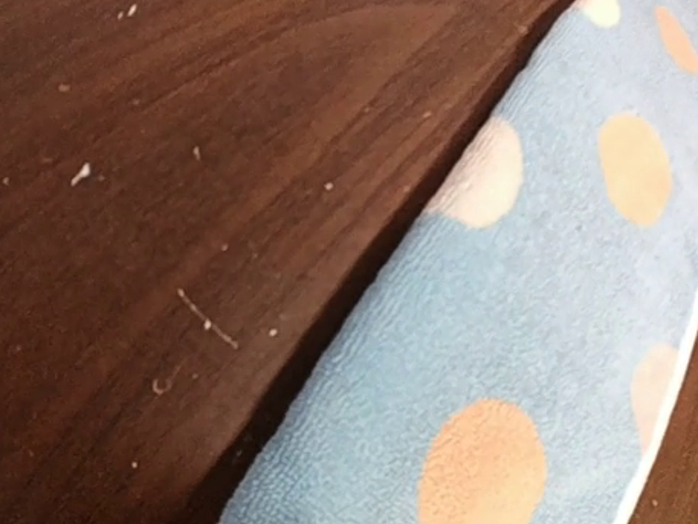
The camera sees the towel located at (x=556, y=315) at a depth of 0.148 m.
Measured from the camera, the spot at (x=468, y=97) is 0.157 m away.
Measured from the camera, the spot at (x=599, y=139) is 0.177 m away.
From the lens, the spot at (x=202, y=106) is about 0.119 m away.
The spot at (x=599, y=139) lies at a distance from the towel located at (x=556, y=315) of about 0.076 m.
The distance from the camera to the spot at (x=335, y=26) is 0.141 m.
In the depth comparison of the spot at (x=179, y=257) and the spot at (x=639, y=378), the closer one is the spot at (x=179, y=257).
